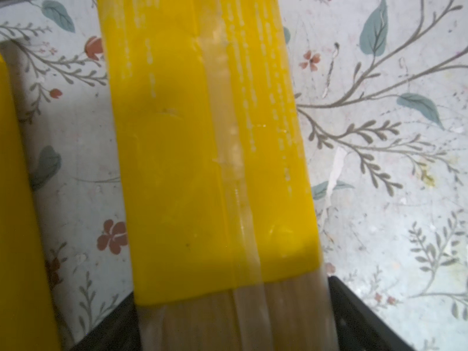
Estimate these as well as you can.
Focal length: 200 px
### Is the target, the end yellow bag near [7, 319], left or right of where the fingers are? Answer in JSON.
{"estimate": "left"}

